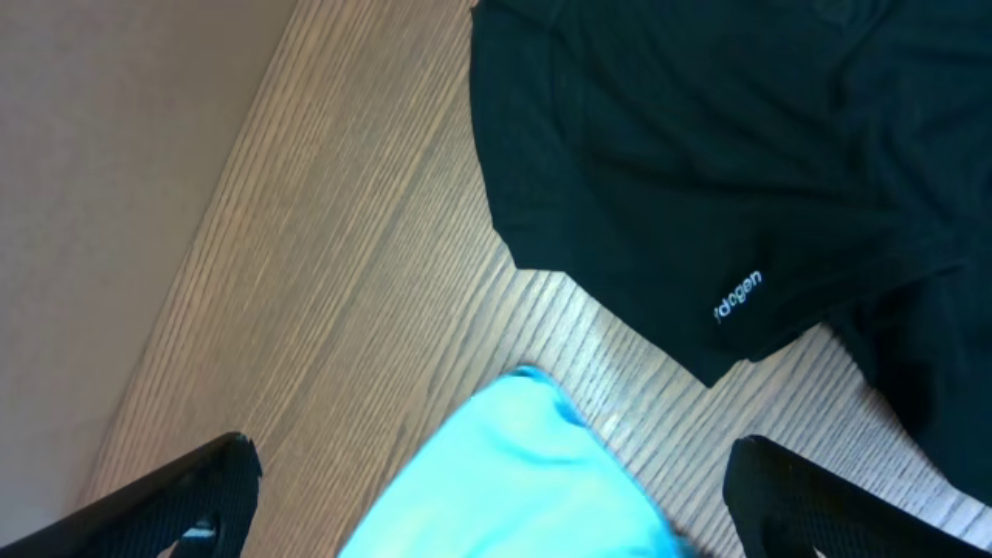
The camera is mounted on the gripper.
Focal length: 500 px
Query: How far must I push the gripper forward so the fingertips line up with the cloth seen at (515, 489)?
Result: Approximately 7.0 in.
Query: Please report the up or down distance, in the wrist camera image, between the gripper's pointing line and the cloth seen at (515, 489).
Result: Move 7.9 in down.
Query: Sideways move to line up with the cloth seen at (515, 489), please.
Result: That's 0.6 in to the right.
